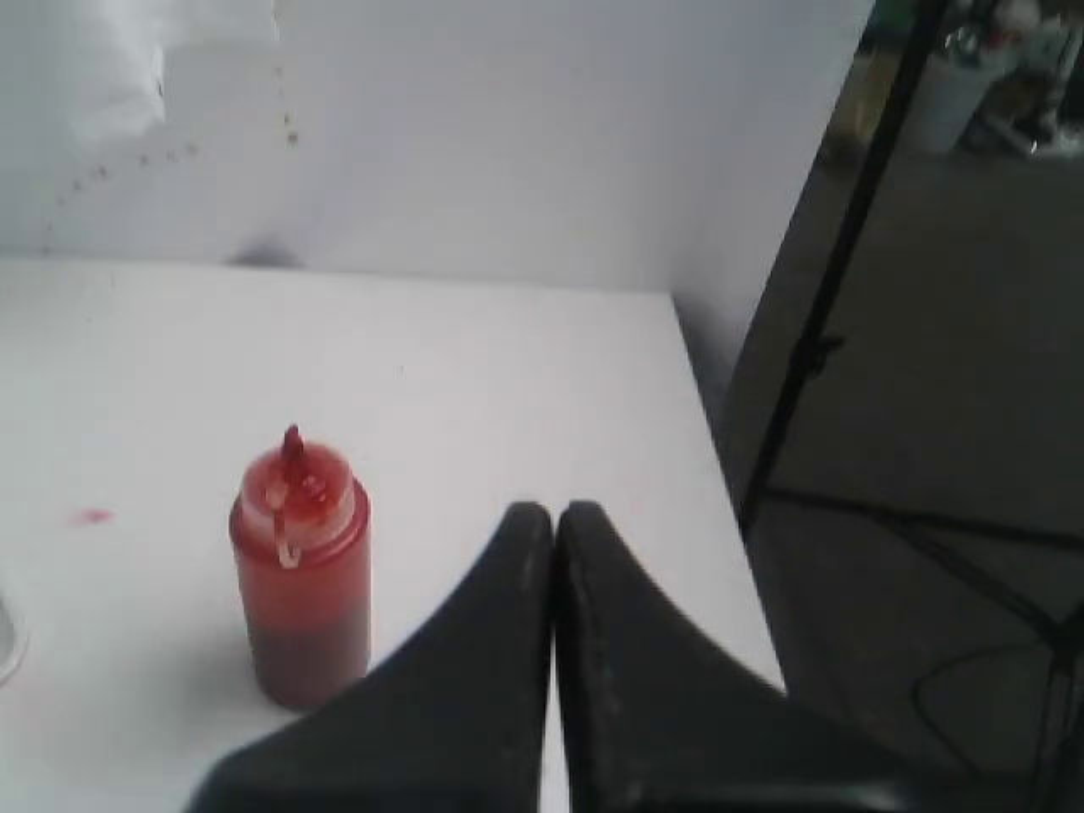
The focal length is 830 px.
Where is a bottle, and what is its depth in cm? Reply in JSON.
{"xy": [302, 578], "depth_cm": 42.3}
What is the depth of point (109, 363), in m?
0.71
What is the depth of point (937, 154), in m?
2.90
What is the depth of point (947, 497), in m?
1.74
